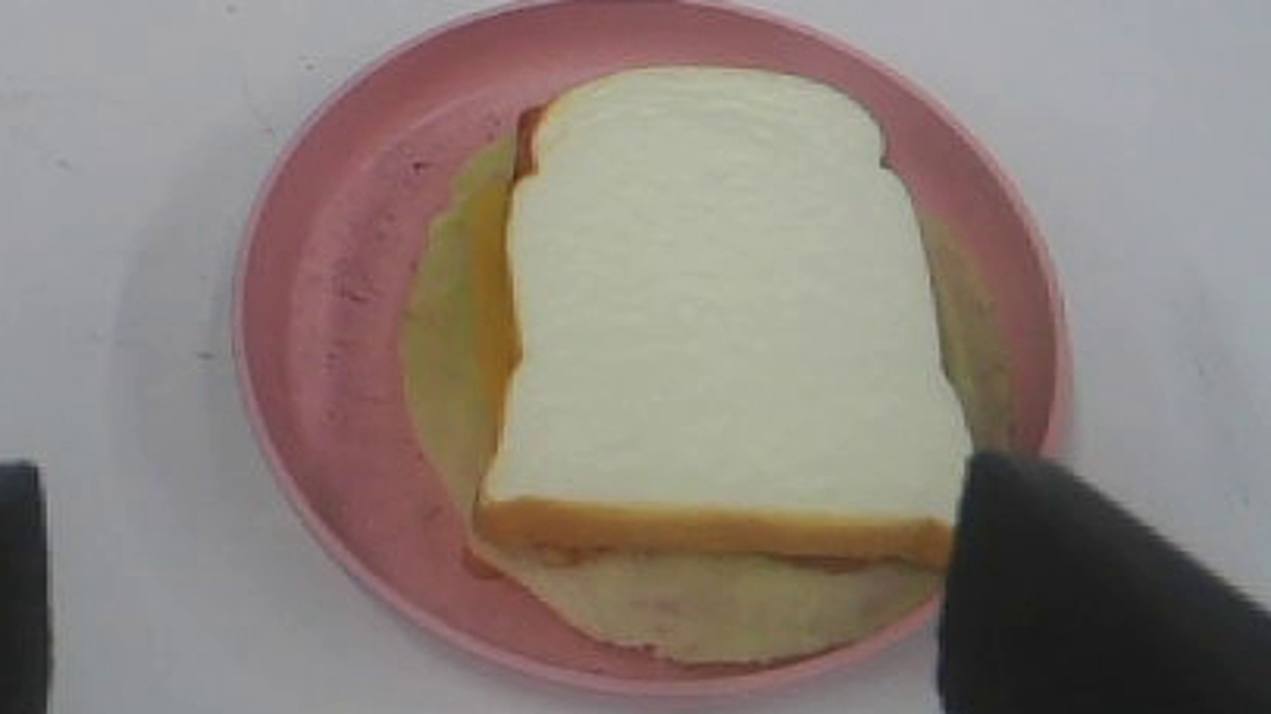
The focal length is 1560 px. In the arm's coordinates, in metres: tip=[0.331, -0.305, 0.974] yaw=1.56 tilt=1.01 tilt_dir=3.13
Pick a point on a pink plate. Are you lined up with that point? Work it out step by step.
Pink plate: pixel (324, 320)
Going straight down, the gripper lands: below the picture
Gap right in the picture: about -0.038 m
Gap up in the picture: about 0.169 m
Picture right, in the arm's axes = (cos(yaw), sin(yaw)) = (cos(1.56), sin(1.56)) = (0.011, 1.000)
Picture up, in the arm's axes = (-sin(yaw), cos(yaw)) = (-1.000, 0.011)
Move = gap right * picture right + gap up * picture up = -0.038 * (0.011, 1.000) + 0.169 * (-1.000, 0.011) = (-0.169, -0.036) m
Goal = tip + move = (0.331, -0.305) + (-0.169, -0.036) = (0.162, -0.341) m
Distance to move = sqrt((-0.169)^2 + (-0.036)^2) = 0.173 m
Lined up (within 0.02 m)? 0.173 >= 0.02, so no
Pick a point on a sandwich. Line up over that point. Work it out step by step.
Sandwich: pixel (718, 308)
Going straight down, the gripper lands: below the picture
Gap right in the picture: about 0.058 m
Gap up in the picture: about 0.143 m
Picture right, in the arm's axes = (cos(yaw), sin(yaw)) = (cos(1.56), sin(1.56)) = (0.011, 1.000)
Picture up, in the arm's axes = (-sin(yaw), cos(yaw)) = (-1.000, 0.011)
Move = gap right * picture right + gap up * picture up = 0.058 * (0.011, 1.000) + 0.143 * (-1.000, 0.011) = (-0.142, 0.060) m
Goal = tip + move = (0.331, -0.305) + (-0.142, 0.060) = (0.189, -0.245) m
Distance to move = sqrt((-0.142)^2 + 0.060^2) = 0.154 m
Lined up before moving (within 0.02 m)? 0.154 >= 0.02, so no
